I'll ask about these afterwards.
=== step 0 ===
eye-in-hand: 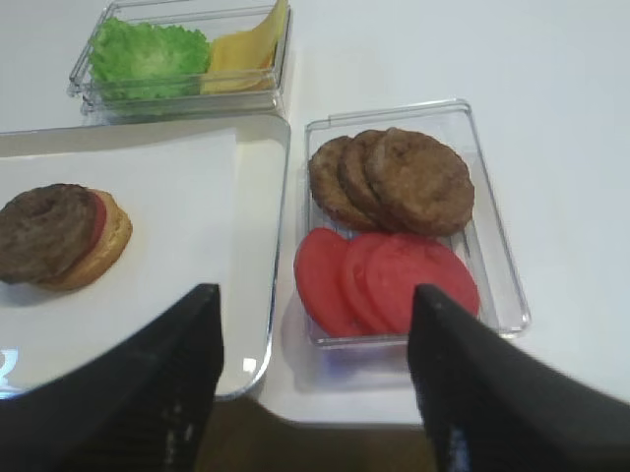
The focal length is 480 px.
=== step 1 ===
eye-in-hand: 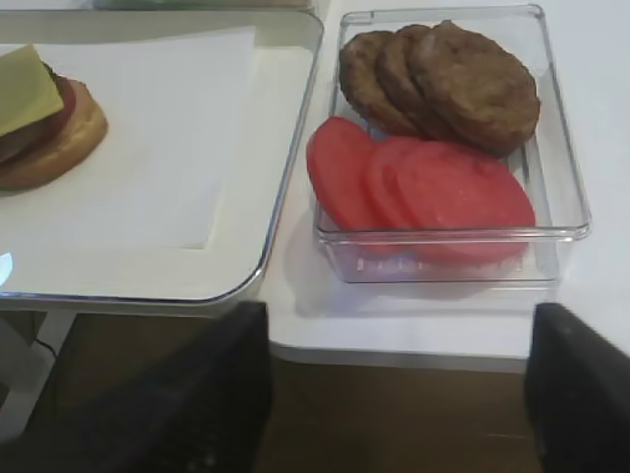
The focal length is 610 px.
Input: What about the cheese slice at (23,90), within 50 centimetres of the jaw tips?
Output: yes
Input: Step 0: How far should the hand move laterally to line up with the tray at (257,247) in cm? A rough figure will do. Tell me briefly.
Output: For the tray at (257,247): 5 centimetres left.
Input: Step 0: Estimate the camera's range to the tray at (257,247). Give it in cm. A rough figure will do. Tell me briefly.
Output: Maybe 39 centimetres.
